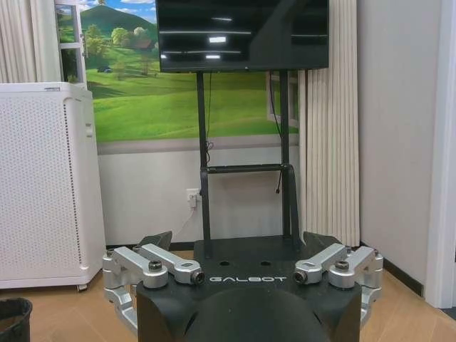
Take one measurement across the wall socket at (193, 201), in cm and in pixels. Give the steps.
Actual size ~ 13.5 cm
Opposite edges: (193, 189), (193, 209)
Apparent size = 209 - 189 = 20 px
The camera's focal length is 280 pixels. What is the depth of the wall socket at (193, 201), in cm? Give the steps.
Distance = focal length * actual size / apparent size = 280 * 13.5 / 20 = 189.0 cm
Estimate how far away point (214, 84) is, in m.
1.824
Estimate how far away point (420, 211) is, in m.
1.317
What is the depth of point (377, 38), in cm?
153.7
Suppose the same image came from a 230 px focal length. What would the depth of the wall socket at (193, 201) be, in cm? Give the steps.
Distance = focal length * actual size / apparent size = 230 * 13.5 / 20 = 155.2 cm
